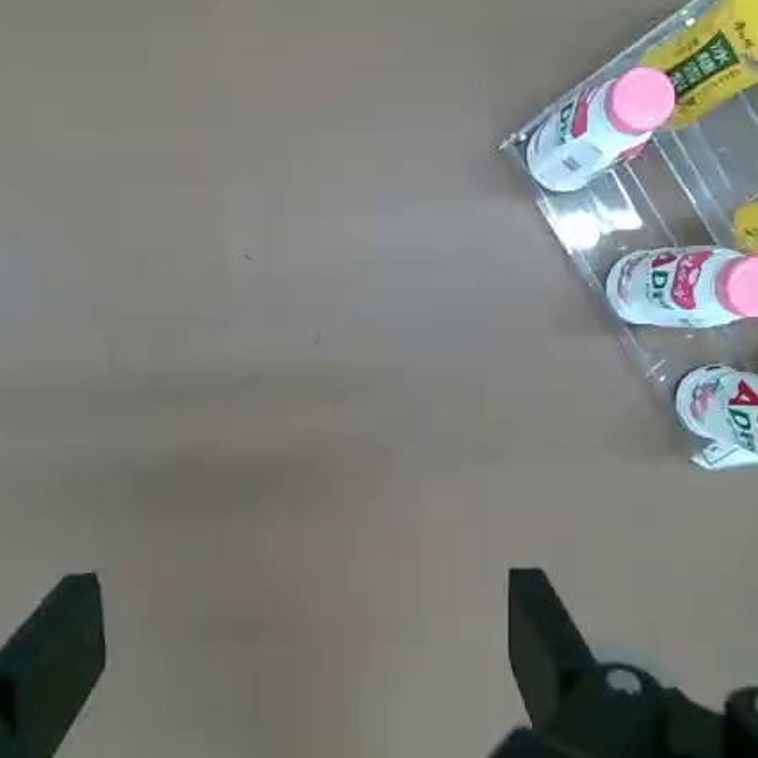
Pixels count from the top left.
Prompt: The pink cap @ (641,98) wider than 6 cm? Return a boolean.
Response: False

Prompt: To reach the pink cap @ (641,98), which vertical direction in the picture must the bottle @ (751,411) travel?
Response: Up

